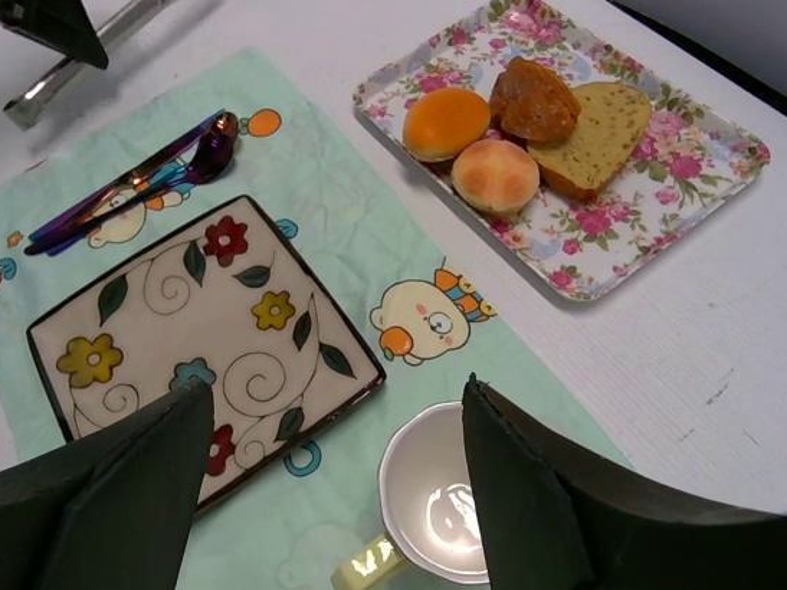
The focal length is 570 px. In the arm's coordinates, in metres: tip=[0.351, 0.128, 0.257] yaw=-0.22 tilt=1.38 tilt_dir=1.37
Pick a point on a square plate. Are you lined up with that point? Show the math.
Square plate: pixel (222, 307)
Going straight down, the gripper lands at: (377, 495)
Gap right in the picture ≈ -0.130 m
Gap up in the picture ≈ 0.167 m
Picture right, in the arm's axes = (cos(yaw), sin(yaw)) = (cos(-0.22), sin(-0.22)) = (0.976, -0.218)
Picture up, in the arm's axes = (-sin(yaw), cos(yaw)) = (0.218, 0.976)
Move = gap right × picture right + gap up × picture up = -0.130 × (0.976, -0.218) + 0.167 × (0.218, 0.976) = (-0.090, 0.191) m
Target = tip + move = (0.351, 0.128) + (-0.090, 0.191) = (0.261, 0.319) m
Length of the move = √((-0.090)² + 0.191²) = 0.211 m
Lined up (within 0.02 m)? 0.211 ≥ 0.02, so no
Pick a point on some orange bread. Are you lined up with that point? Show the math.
Orange bread: pixel (449, 120)
Going straight down, the gripper lands at: (377, 495)
Gap right in the picture ≈ 0.055 m
Gap up in the picture ≈ 0.301 m
Picture right, in the arm's axes = (cos(yaw), sin(yaw)) = (cos(-0.22), sin(-0.22)) = (0.976, -0.218)
Picture up, in the arm's axes = (-sin(yaw), cos(yaw)) = (0.218, 0.976)
Move = gap right × picture right + gap up × picture up = 0.055 × (0.976, -0.218) + 0.301 × (0.218, 0.976) = (0.119, 0.282) m
Target = tip + move = (0.351, 0.128) + (0.119, 0.282) = (0.470, 0.410) m
Length of the move = √(0.119² + 0.282²) = 0.306 m
Lined up (within 0.02 m)? 0.306 ≥ 0.02, so no
